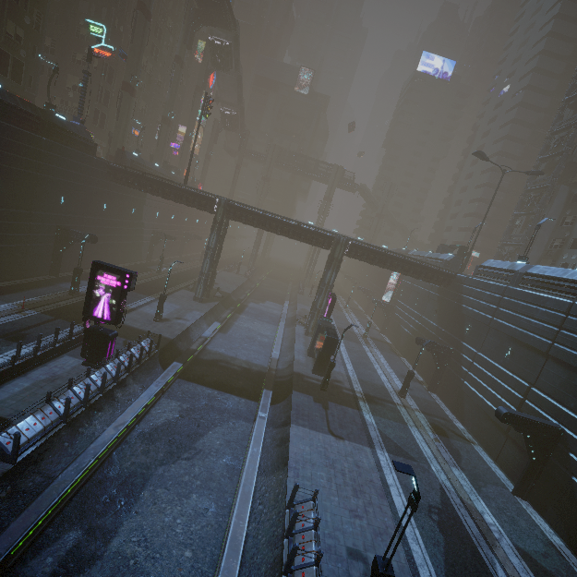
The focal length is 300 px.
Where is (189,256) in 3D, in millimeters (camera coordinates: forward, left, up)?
(61537, 20518, 6698)

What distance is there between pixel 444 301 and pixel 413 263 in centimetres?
571

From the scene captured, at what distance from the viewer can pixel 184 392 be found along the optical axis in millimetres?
19160

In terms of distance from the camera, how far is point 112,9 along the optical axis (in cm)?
3797

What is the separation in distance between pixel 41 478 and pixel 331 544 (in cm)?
1126

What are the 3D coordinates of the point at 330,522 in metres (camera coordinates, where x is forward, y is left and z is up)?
(12.10, -1.75, -9.62)

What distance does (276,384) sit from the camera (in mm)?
23565

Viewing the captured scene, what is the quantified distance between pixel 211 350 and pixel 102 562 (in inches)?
667

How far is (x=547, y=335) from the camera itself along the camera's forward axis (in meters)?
19.2

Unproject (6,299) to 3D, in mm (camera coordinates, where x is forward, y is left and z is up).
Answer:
(21592, 20435, -808)

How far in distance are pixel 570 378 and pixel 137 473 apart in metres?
23.7

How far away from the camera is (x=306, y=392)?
71.3ft

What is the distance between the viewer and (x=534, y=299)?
2111 centimetres

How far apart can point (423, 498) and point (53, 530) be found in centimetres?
1579

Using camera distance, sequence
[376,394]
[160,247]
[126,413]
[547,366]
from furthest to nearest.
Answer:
[160,247] > [376,394] > [547,366] > [126,413]

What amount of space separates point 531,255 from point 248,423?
4314 centimetres

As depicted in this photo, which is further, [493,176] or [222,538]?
[493,176]

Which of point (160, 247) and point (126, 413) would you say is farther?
point (160, 247)

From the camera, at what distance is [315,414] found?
1926 cm

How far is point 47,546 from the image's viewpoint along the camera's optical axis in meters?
9.47

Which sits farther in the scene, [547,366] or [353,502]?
[547,366]

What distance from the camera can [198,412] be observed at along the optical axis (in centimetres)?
1779

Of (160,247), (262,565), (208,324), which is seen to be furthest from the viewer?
(160,247)
